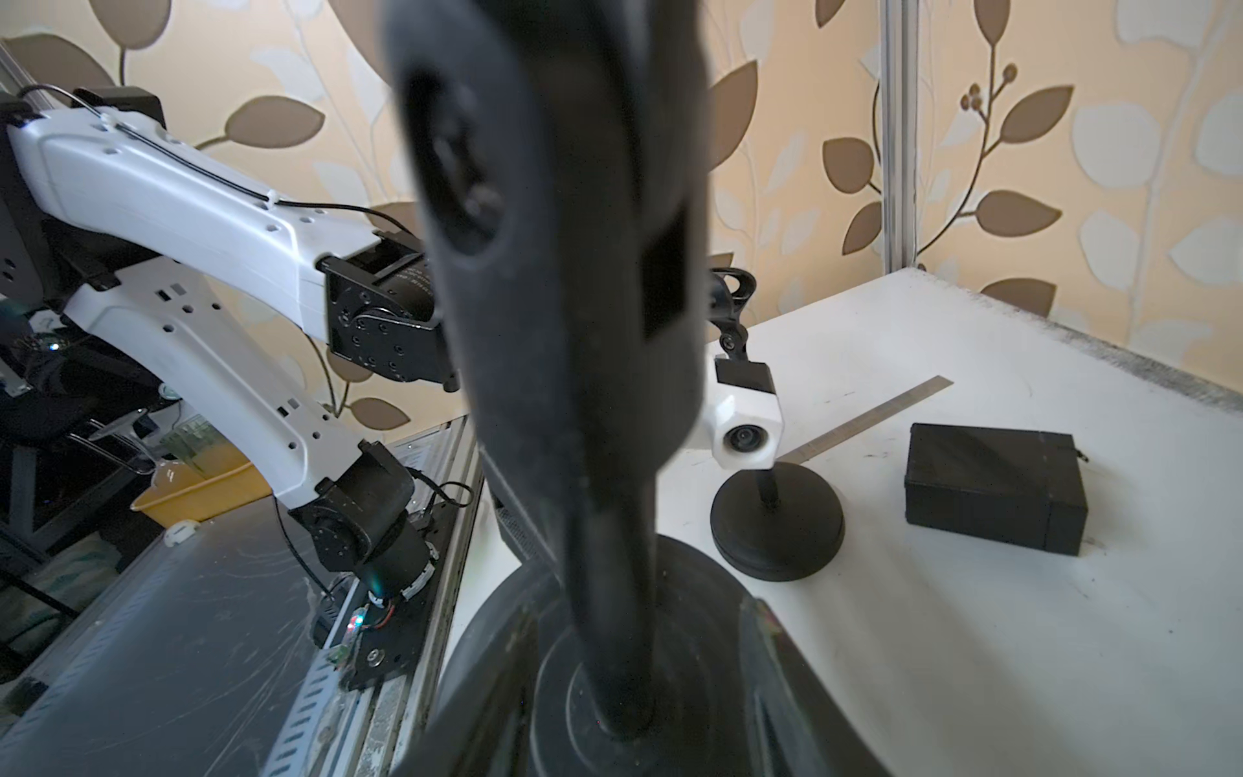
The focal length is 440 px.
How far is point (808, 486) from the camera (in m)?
0.40
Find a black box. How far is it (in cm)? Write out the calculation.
Location: (994, 484)
Opposite edges: (990, 538), (1004, 429)
Size in pixels = √((1004 - 990)² + (538 - 429)²) = 110 px
Actual size ≈ 7.9 cm
Distance = focal length · actual size / size in pixels = 440 · 7.9 / 110 = 31.6 cm
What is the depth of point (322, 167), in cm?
57.2
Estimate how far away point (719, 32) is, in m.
0.56
